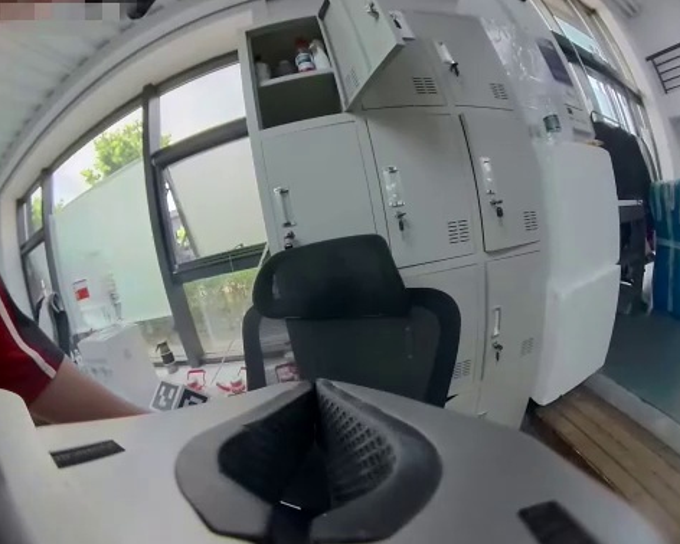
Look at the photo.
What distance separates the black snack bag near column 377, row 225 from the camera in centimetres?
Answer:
Can't see any black snack bag
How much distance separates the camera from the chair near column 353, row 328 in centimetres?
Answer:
48.6 centimetres
